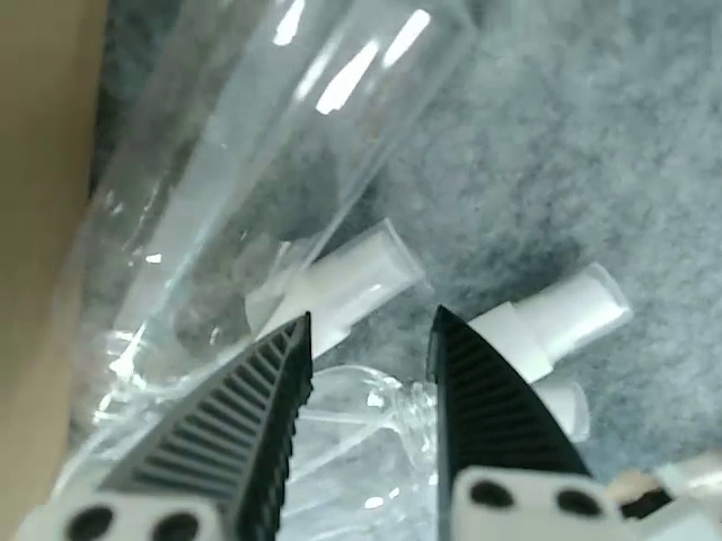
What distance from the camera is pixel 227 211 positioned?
11.9 centimetres

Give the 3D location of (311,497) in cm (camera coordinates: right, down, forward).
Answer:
(-1.6, 7.7, 17.8)

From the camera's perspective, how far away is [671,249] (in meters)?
0.145

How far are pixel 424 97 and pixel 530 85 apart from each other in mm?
24

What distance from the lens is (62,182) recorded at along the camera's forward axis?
0.357 ft

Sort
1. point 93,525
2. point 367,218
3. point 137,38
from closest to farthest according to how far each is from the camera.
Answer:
point 93,525 → point 137,38 → point 367,218

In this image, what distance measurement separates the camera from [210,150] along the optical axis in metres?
0.110

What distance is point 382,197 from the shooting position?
4.81 inches

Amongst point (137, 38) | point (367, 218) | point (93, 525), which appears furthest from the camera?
point (367, 218)

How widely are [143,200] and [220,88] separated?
0.031m

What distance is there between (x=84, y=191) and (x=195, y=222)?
2.5 centimetres

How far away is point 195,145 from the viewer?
4.31 inches

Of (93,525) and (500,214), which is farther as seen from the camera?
(500,214)

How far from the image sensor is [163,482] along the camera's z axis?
0.082m

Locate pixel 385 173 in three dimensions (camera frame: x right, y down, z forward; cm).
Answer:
(0.6, -2.4, 11.9)

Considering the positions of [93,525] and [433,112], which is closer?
[93,525]

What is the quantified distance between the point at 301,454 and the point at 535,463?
98 millimetres

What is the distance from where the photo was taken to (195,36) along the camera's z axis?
9.8 centimetres

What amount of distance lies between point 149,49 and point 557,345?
0.388 feet

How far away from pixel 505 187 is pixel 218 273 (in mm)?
74

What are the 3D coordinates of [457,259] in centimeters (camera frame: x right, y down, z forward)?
(2.6, -0.4, 13.5)

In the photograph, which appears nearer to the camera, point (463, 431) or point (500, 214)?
point (463, 431)

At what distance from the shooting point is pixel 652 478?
197mm
